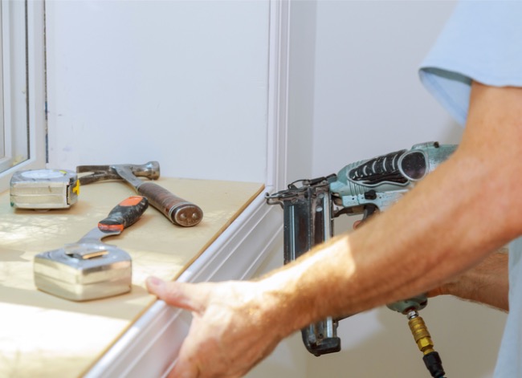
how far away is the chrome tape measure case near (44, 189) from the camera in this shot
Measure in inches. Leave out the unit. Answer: 47.5
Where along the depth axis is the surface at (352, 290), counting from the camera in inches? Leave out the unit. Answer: 36.8
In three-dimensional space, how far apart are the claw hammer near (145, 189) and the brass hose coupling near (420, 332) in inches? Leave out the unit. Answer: 15.2
